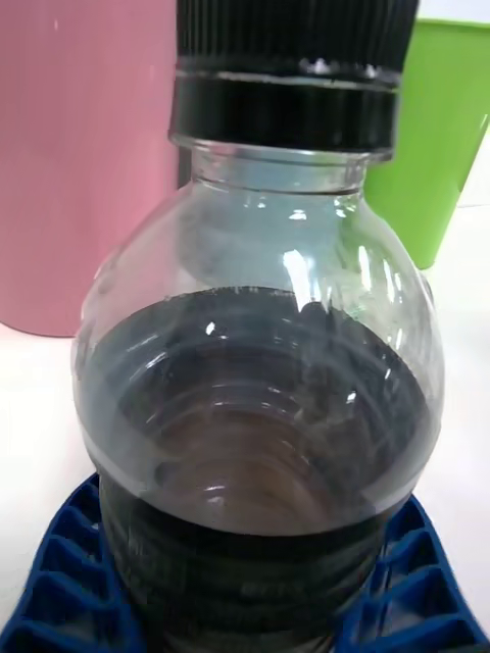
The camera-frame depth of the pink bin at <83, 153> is 8.9 inches.
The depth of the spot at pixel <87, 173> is 9.2 inches.
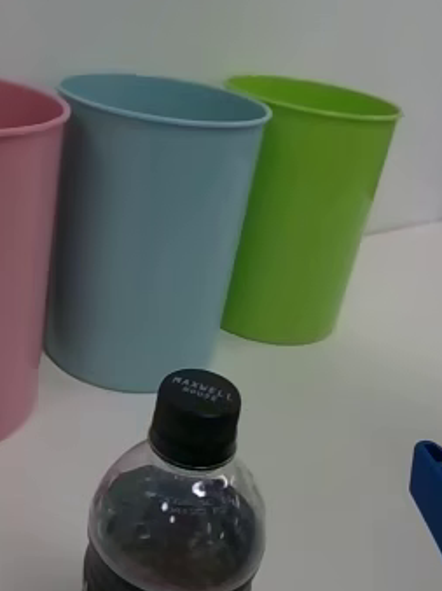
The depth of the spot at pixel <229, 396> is 9.7 inches.
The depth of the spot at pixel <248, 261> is 24.7 inches.
